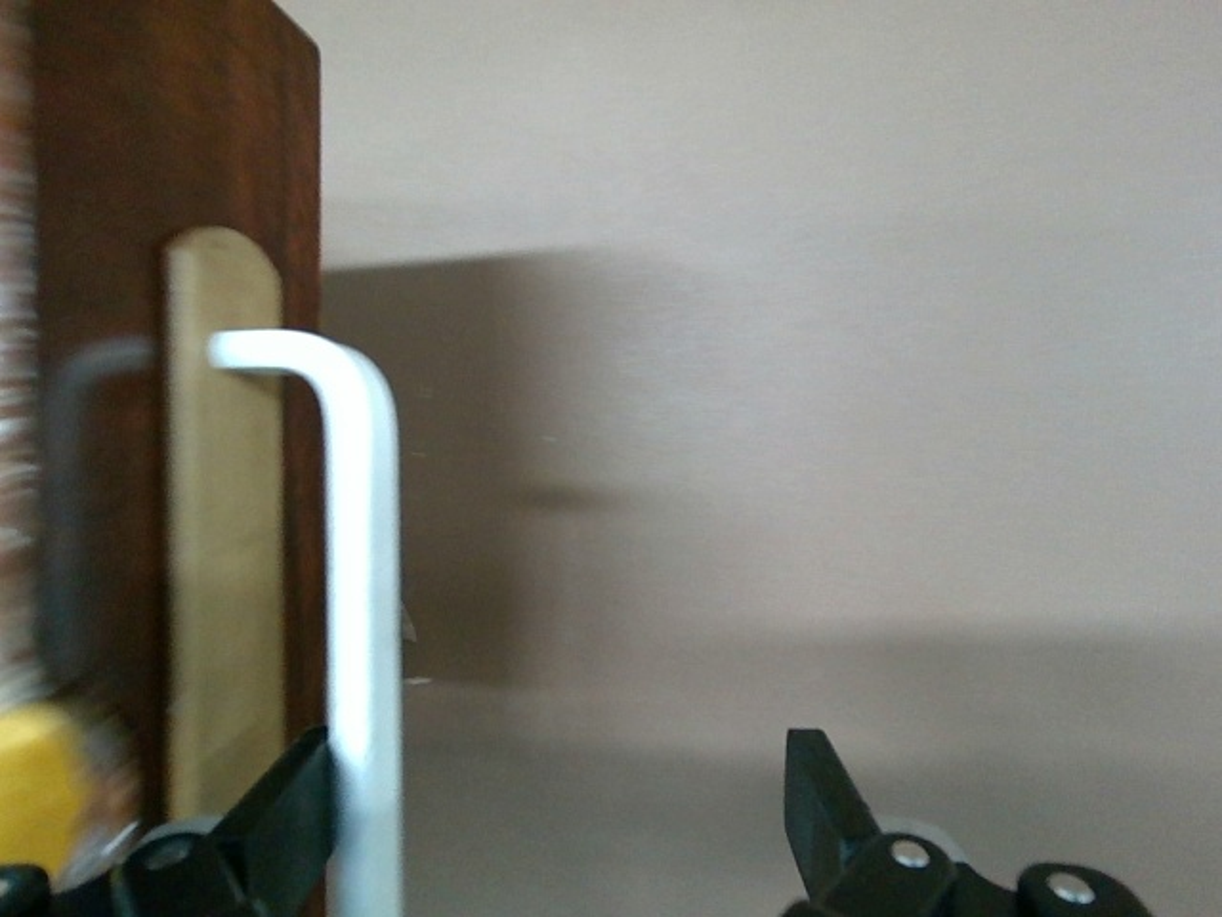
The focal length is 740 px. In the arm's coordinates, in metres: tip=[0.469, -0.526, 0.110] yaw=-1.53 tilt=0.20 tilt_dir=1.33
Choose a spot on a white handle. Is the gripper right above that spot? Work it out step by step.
White handle: pixel (350, 386)
Going straight down, the gripper lands at: (651, 618)
Gap right in the image ≈ -0.034 m
Gap up in the image ≈ 0.079 m
Image right, in the arm's axes = (cos(yaw), sin(yaw)) = (cos(-1.53), sin(-1.53)) = (0.041, -0.999)
Image up, in the arm's axes = (-sin(yaw), cos(yaw)) = (0.999, 0.041)
Move = gap right × image right + gap up × image up = -0.034 × (0.041, -0.999) + 0.079 × (0.999, 0.041) = (0.078, 0.037) m
New position = tip + move = (0.469, -0.526) + (0.078, 0.037) = (0.547, -0.489) m
Length of the move = √(0.078² + 0.037²) = 0.086 m
Lined up (within 0.02 m)? 0.086 ≥ 0.02, so no
